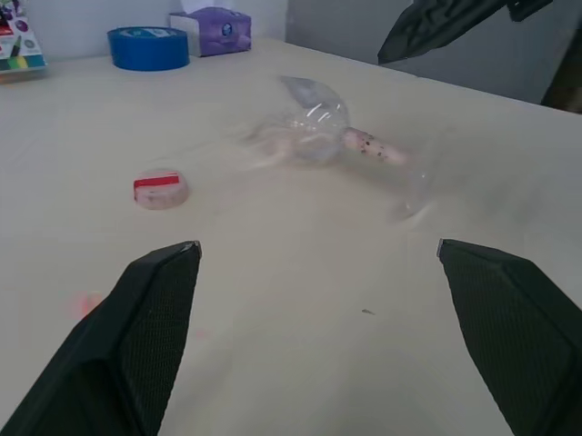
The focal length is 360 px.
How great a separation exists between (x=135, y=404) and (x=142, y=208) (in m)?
0.213

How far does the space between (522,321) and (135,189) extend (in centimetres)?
24.3

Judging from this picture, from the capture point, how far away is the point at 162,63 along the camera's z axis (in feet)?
1.784

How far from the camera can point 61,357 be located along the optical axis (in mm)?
59

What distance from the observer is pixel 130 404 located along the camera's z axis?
0.062 metres

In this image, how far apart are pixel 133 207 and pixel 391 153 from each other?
20.3cm

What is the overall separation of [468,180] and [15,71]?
54.4cm

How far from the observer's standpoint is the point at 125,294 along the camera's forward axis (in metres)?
0.068

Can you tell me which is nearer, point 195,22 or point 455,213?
point 455,213

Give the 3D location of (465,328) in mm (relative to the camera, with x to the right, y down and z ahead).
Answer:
(43, 27, 88)

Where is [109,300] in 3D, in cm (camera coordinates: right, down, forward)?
(-3.4, 1.5, 6.7)

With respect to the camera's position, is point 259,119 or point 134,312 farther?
point 259,119

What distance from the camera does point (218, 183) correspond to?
29.1cm

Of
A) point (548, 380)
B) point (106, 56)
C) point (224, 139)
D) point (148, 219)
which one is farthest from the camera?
point (106, 56)

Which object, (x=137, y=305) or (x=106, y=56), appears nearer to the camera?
(x=137, y=305)

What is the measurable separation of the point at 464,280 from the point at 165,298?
0.071 m

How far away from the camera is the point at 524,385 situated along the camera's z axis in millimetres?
66

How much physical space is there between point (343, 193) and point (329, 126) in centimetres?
7.0

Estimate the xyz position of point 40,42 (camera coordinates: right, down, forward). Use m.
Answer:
(-0.371, -0.265, 0.524)

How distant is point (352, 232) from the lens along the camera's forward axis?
245 mm

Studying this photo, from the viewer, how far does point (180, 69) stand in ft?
1.834

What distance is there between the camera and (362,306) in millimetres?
191

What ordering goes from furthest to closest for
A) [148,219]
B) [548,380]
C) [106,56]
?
1. [106,56]
2. [148,219]
3. [548,380]
